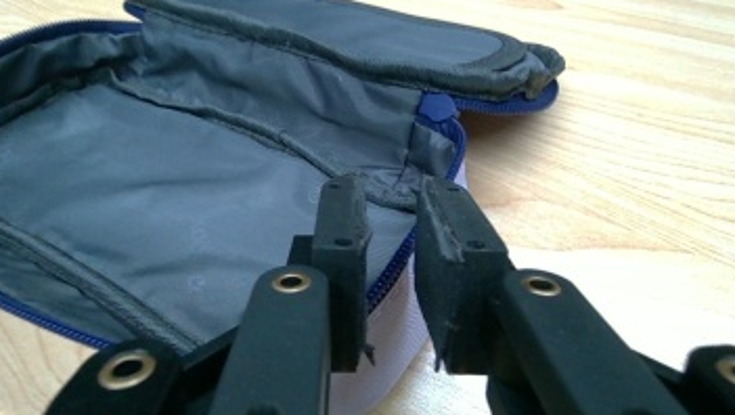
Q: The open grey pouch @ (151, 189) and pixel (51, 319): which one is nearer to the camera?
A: pixel (51, 319)
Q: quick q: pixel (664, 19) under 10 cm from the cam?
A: no
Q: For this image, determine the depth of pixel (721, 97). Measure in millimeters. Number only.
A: 219
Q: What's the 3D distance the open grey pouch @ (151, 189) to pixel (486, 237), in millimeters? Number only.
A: 148
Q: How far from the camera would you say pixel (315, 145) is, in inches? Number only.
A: 7.4
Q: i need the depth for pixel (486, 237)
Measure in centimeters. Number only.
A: 7.9
